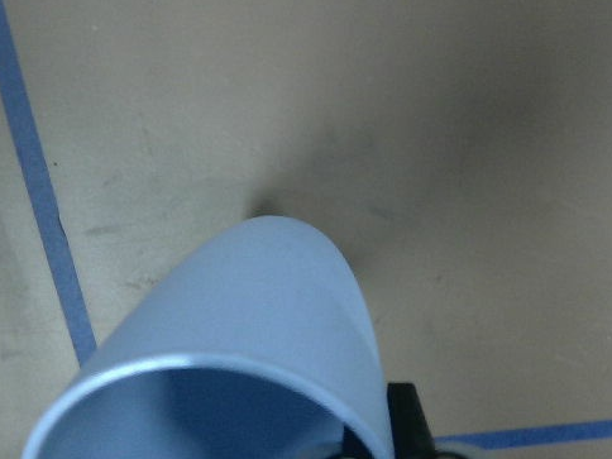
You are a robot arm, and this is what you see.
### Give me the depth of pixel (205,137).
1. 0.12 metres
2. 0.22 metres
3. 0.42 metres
2

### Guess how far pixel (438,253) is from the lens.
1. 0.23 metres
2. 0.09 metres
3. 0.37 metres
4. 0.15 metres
1

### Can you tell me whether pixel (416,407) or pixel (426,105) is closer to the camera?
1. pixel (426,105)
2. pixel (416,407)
2

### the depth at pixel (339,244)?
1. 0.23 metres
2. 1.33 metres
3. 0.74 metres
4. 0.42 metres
1

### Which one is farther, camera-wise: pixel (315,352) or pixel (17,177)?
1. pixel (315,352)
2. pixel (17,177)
2

